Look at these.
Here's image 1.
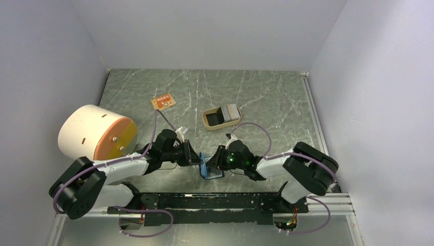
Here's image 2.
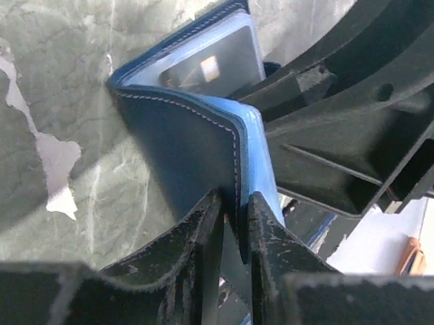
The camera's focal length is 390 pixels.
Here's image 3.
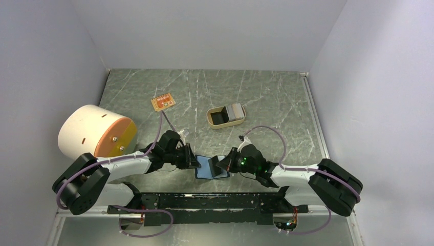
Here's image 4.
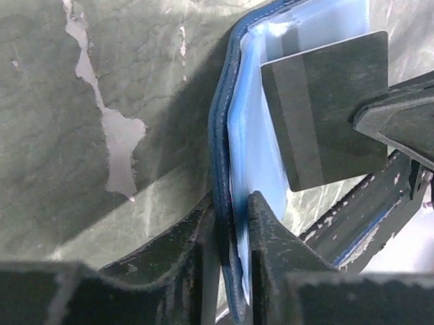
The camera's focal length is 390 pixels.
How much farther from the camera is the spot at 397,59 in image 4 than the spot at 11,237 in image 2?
11.6 cm
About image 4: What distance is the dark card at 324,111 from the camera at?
approximately 17.6 cm
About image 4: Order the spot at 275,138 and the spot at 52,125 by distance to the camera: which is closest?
the spot at 52,125
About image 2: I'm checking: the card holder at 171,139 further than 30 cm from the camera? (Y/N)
N
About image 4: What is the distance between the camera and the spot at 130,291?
approximately 4.2 cm
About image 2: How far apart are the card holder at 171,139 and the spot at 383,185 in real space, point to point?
approximately 9.6 cm
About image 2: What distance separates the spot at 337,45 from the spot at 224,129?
approximately 8.8 cm
